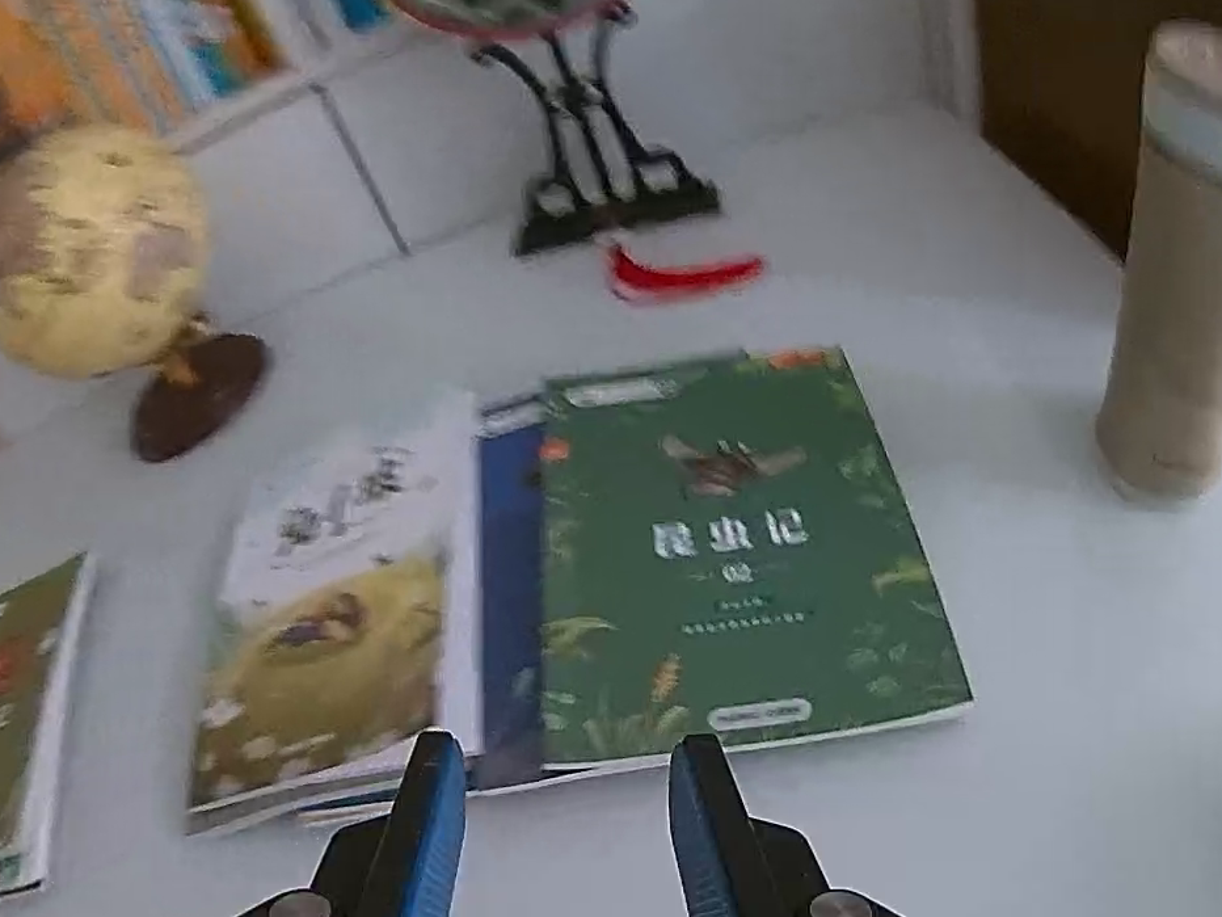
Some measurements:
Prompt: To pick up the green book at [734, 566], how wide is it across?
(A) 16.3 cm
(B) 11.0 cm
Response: (A) 16.3 cm

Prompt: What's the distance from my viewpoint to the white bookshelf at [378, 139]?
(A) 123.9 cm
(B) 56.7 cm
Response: (B) 56.7 cm

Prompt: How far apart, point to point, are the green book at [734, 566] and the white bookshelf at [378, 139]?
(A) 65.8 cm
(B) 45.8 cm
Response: (B) 45.8 cm

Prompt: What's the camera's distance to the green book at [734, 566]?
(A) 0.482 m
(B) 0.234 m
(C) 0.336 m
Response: (C) 0.336 m

